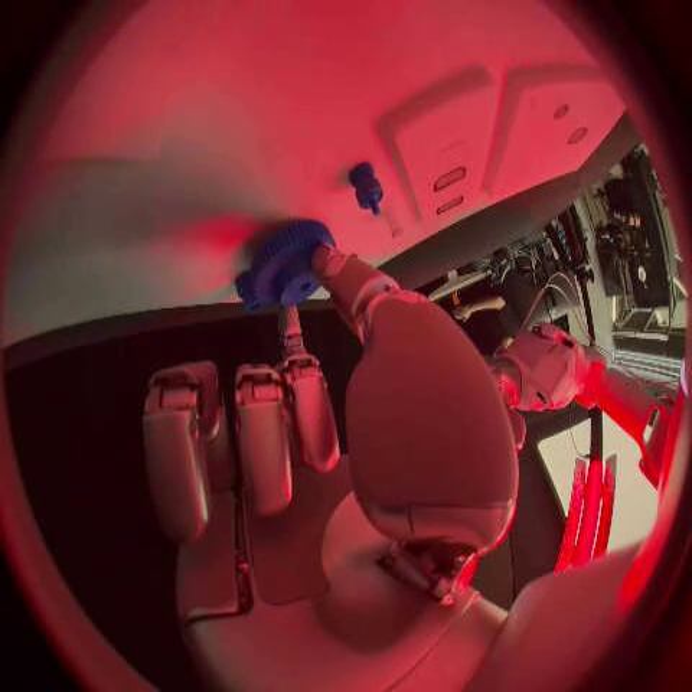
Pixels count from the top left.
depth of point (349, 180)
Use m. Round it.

0.09 meters

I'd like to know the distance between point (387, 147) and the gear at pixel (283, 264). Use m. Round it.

0.08 meters

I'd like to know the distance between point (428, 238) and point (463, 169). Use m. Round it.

0.13 meters

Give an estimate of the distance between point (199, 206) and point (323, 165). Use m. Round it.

0.06 meters

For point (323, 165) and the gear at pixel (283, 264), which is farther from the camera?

the gear at pixel (283, 264)

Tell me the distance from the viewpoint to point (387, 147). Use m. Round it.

0.07 meters

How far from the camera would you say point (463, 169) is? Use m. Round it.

0.09 meters

